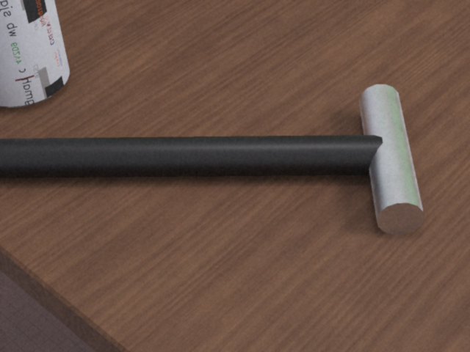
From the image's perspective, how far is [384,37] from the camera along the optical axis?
602mm

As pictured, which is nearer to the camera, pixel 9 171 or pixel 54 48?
pixel 9 171

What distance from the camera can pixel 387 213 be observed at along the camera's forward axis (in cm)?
44.1

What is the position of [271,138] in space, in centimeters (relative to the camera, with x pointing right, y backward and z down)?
(2.2, -48.1, -2.3)

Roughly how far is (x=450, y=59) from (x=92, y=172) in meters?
0.278

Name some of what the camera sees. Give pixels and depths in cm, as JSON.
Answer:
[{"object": "hammer", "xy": [247, 158], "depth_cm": 47.6}]

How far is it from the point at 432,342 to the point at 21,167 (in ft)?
0.863

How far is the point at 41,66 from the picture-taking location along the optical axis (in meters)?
0.533

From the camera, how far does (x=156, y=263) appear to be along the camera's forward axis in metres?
0.444

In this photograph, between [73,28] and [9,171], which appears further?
[73,28]

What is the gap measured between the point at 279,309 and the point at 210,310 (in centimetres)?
3.7

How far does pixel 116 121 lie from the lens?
0.538 m

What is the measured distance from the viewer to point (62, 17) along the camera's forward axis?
638mm

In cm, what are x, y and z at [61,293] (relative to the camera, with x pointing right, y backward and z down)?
(-9.6, -43.0, 6.5)

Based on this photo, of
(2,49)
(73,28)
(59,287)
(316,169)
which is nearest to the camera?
(59,287)

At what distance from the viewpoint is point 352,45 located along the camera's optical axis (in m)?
0.595

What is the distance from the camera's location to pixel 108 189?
1.605 feet

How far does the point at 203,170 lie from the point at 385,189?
0.111 metres
